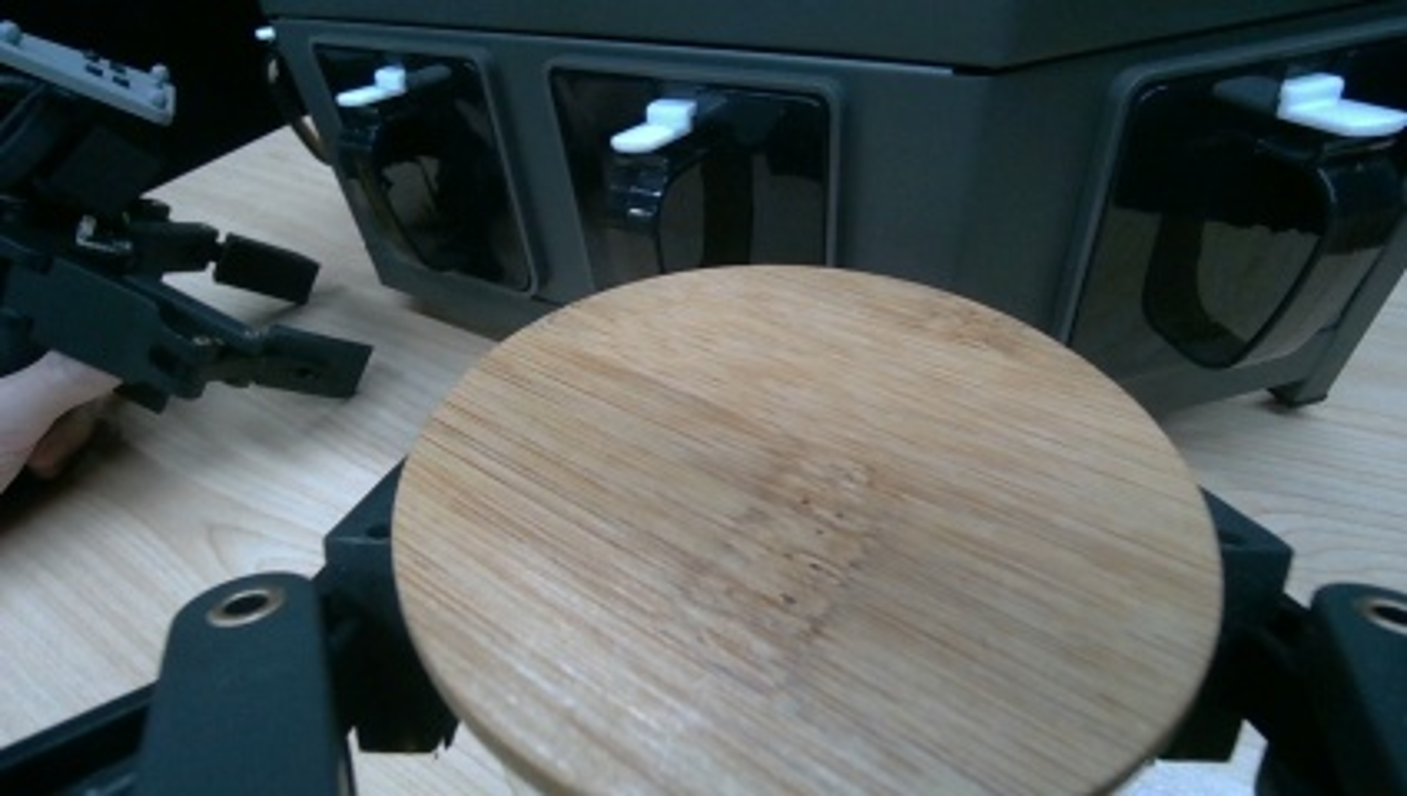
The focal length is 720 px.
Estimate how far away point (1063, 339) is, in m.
0.179
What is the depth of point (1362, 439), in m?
0.224
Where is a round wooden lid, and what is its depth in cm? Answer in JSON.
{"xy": [808, 558], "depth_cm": 6.3}
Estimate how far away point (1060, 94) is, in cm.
14.2
